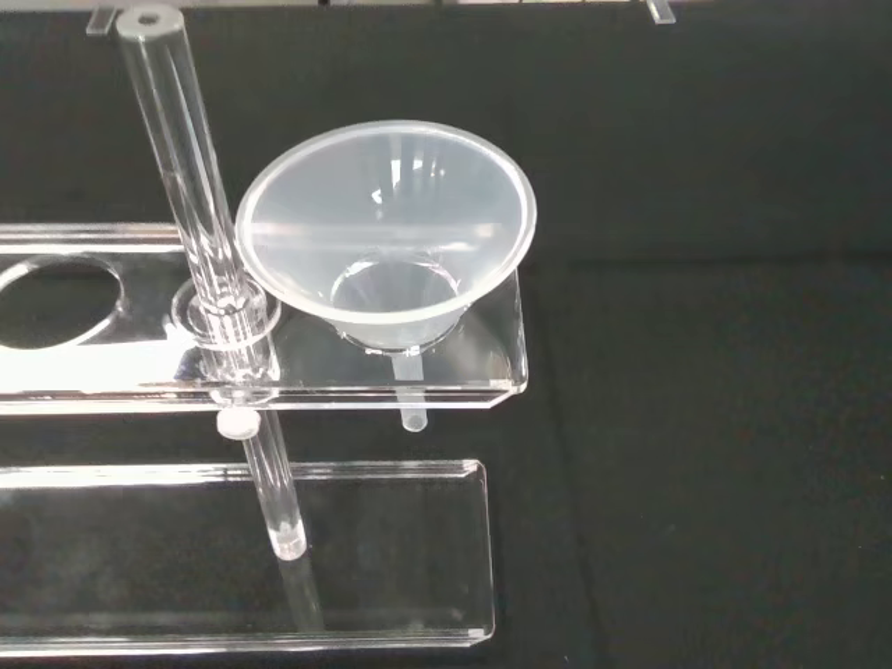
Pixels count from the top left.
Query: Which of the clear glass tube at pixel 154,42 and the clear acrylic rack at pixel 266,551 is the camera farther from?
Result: It's the clear acrylic rack.
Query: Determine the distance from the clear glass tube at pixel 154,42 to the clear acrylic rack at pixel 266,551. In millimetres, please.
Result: Straight line: 279 mm.
